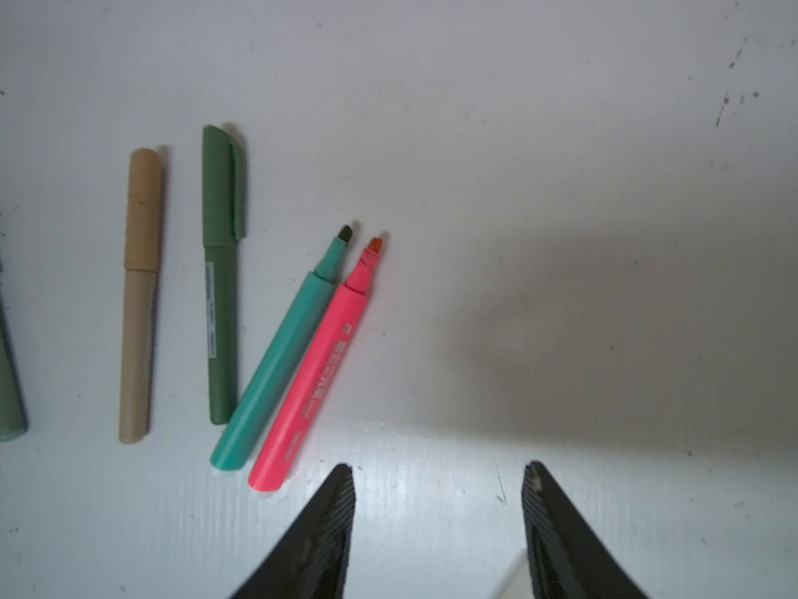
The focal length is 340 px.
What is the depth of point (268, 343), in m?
0.170
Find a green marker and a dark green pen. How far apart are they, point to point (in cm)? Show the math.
Green marker: at (304, 315), depth ~ 15.6 cm
Dark green pen: at (224, 173), depth ~ 17.1 cm
Offset in the image plane ~ 8.1 cm
Depth offset = 17.1 - 15.6 = 1.5 cm
Total distance = sqrt(offset in the image plane**2 + depth offset**2) = sqrt(8.1**2 + 1.5**2) = 8.2 cm
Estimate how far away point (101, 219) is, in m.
0.186
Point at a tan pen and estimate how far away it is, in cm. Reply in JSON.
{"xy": [144, 200], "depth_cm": 17.4}
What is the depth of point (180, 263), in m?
0.179
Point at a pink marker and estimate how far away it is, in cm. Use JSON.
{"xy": [347, 306], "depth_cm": 15.5}
